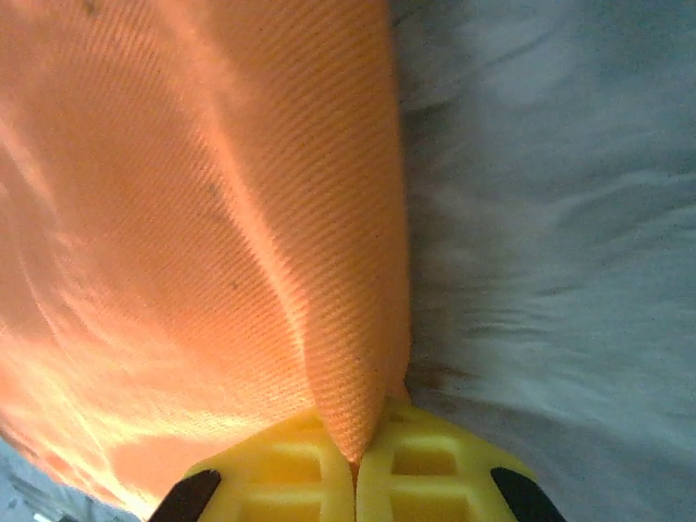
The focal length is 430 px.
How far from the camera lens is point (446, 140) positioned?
75 millimetres

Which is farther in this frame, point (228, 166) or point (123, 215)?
point (123, 215)

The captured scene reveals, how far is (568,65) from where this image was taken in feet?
0.200

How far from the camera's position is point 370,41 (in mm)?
70

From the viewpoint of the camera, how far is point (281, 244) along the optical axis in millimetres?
82

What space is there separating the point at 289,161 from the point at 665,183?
0.059 metres

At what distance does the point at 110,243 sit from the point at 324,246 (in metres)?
0.097

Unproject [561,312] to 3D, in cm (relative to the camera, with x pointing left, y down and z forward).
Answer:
(-3.8, 0.9, 7.7)

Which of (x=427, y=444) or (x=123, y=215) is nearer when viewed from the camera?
(x=427, y=444)

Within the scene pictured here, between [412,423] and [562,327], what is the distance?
1.29 inches

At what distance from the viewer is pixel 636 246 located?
6.6cm

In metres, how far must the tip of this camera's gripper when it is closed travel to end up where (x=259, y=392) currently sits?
0.043

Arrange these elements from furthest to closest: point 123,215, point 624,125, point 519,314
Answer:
1. point 123,215
2. point 519,314
3. point 624,125

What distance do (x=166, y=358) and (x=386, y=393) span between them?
3.76 inches

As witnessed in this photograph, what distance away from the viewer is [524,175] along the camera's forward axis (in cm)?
7.0

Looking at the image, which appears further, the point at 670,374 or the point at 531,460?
the point at 531,460

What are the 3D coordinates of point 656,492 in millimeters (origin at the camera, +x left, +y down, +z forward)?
(-59, 45, 81)

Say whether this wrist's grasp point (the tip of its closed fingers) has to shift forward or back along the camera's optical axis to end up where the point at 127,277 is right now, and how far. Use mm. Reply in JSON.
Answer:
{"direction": "forward", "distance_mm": 48}

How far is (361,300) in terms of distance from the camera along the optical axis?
0.078 metres

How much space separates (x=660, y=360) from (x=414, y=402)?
0.054 metres

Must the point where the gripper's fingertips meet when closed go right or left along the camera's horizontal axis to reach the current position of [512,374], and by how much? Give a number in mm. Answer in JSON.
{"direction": "right", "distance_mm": 33}

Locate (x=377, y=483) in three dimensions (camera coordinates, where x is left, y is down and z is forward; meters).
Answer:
(-0.004, 0.032, 0.060)

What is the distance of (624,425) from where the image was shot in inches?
3.11

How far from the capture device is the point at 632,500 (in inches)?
3.34

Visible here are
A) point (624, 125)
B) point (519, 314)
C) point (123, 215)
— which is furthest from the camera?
point (123, 215)

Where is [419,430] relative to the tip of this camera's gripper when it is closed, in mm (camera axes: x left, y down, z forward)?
(-11, -6, -18)

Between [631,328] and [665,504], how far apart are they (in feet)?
0.128
